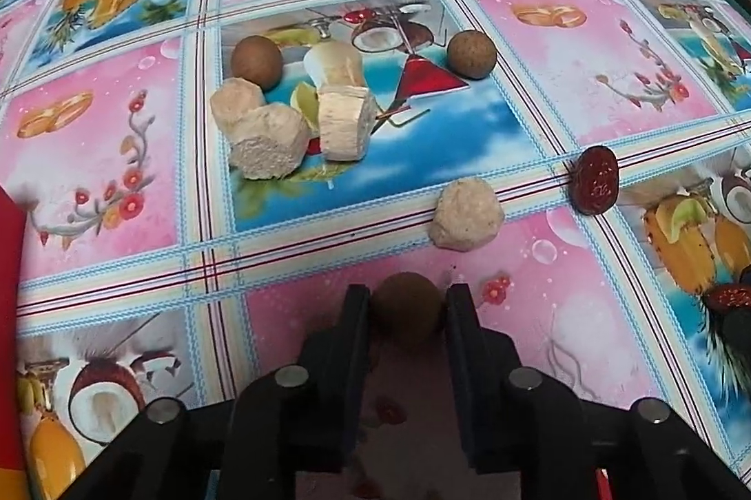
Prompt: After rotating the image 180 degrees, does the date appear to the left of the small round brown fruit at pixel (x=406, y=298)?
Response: yes

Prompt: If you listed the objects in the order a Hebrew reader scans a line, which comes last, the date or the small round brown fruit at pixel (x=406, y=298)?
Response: the small round brown fruit

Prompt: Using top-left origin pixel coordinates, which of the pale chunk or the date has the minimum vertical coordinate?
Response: the pale chunk

